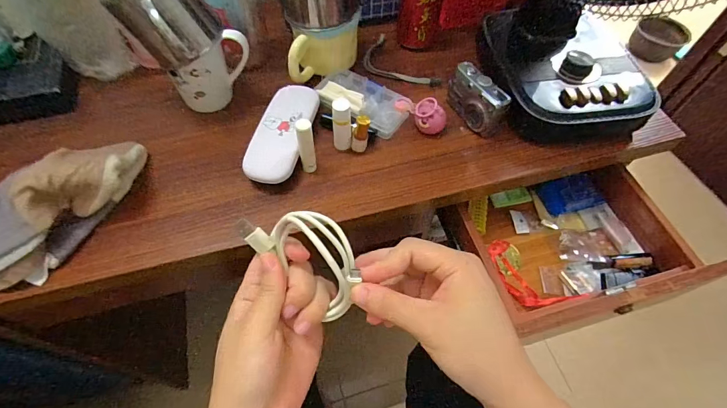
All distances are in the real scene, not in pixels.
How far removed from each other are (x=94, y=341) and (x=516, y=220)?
0.695 m

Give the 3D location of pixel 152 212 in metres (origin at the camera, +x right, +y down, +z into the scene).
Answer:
(-0.244, 0.010, 0.434)

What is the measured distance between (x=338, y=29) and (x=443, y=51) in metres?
0.176

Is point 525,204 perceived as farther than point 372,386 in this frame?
No

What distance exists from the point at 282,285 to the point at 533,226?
1.466 ft

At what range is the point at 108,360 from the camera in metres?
0.618

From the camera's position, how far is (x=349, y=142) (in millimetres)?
472

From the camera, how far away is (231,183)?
0.462 meters

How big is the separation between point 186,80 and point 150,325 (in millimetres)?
439

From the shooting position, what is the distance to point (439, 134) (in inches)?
19.86

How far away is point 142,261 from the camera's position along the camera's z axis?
398 mm

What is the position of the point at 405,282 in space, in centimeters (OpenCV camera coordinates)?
(3.1, 5.8, 27.6)

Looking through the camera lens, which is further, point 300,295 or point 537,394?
point 300,295

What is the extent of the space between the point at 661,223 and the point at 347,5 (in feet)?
1.715

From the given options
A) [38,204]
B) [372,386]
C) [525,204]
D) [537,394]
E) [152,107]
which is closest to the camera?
[537,394]

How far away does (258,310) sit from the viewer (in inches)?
9.58

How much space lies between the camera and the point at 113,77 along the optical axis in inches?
20.76

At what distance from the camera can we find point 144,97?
541mm

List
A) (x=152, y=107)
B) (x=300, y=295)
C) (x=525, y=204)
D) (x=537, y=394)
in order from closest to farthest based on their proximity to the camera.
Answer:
1. (x=537, y=394)
2. (x=300, y=295)
3. (x=152, y=107)
4. (x=525, y=204)

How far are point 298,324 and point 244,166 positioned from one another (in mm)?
241

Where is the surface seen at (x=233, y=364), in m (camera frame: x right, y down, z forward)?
(-0.080, 0.098, 0.231)

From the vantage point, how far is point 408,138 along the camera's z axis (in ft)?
1.648
